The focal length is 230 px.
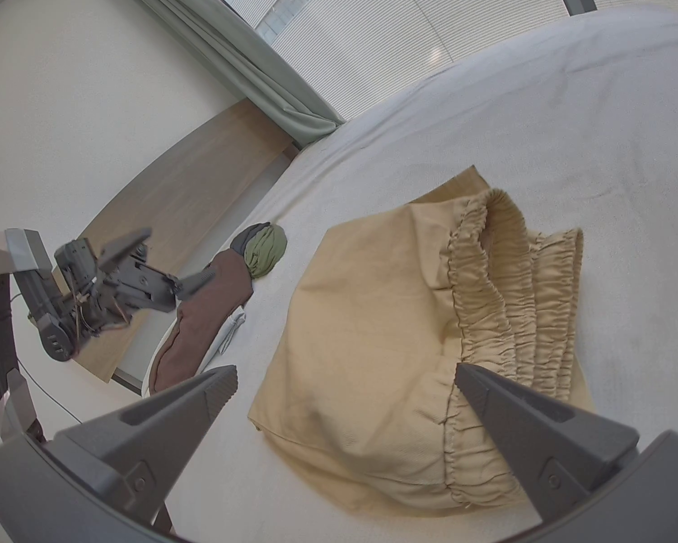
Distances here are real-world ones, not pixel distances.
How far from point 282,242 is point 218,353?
0.25 metres

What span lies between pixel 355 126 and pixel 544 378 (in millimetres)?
952

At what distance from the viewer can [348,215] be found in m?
0.36

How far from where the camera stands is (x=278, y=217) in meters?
0.62

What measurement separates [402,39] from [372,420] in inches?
50.96

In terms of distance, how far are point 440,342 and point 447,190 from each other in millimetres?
151

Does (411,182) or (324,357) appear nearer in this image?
(324,357)

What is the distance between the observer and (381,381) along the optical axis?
4.66 inches

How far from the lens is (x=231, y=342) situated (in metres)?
0.38

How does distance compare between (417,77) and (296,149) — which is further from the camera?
(296,149)

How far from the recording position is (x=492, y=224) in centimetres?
11.7

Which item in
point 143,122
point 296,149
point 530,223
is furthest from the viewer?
point 296,149

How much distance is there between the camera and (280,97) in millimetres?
1004

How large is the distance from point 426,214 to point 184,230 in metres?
0.98

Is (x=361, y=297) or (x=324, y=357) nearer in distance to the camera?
(x=324, y=357)

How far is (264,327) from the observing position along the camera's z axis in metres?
0.33

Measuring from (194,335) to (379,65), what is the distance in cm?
128.7

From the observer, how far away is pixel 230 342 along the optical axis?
15.18 inches

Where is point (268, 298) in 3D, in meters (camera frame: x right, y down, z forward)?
(-0.115, 0.045, 0.377)

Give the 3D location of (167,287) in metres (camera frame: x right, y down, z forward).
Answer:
(-0.220, 0.024, 0.262)

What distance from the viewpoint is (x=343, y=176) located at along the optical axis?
0.50 metres

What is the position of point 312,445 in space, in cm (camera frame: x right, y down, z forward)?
(-1.6, 10.8, 12.7)

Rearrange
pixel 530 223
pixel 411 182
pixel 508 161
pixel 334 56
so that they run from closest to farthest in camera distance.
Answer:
pixel 530 223
pixel 508 161
pixel 411 182
pixel 334 56
